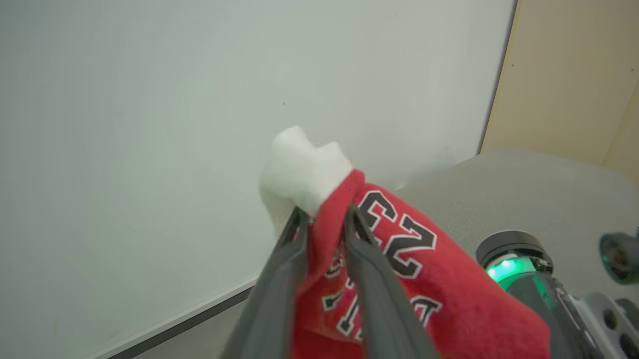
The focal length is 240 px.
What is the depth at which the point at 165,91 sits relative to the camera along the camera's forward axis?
1.596 feet

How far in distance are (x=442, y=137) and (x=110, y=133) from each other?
129.3cm

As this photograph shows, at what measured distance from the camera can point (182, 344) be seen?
66.7cm

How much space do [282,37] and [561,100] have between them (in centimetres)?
134.3

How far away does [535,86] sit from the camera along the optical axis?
1.167 meters

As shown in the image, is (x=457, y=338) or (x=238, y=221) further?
(x=238, y=221)

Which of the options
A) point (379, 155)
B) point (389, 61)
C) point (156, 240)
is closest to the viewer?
point (156, 240)

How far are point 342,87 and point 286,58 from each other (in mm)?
207

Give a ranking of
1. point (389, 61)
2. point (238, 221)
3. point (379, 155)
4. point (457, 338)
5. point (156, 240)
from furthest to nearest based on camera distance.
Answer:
1. point (379, 155)
2. point (389, 61)
3. point (238, 221)
4. point (156, 240)
5. point (457, 338)

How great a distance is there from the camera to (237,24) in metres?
0.525

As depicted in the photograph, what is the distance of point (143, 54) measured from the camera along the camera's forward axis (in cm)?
44.6

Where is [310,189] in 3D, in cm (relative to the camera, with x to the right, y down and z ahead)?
(-0.4, -0.1, 9.5)

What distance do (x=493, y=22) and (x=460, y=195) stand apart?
1090mm

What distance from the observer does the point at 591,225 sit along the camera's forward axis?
0.524 metres

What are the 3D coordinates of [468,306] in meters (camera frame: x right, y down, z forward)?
(0.058, 0.046, 0.094)

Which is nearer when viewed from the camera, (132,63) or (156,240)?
(132,63)

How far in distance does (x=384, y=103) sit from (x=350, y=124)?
6.84 inches

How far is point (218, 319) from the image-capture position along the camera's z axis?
0.740 m

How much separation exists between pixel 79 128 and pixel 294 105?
1.515 ft

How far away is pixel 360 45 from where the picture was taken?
737 millimetres

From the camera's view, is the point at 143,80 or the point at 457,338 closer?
the point at 457,338

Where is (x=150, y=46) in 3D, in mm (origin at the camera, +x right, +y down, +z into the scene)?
(-323, -275, 448)

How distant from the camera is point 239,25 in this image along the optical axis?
529 mm
